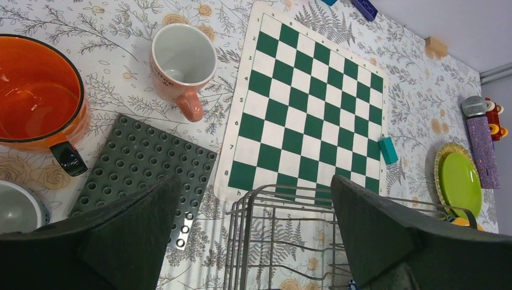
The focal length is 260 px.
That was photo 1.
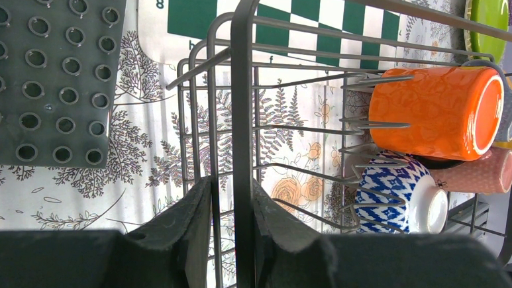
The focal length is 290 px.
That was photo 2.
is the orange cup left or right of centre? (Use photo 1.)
left
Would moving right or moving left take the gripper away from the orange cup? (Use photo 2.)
left
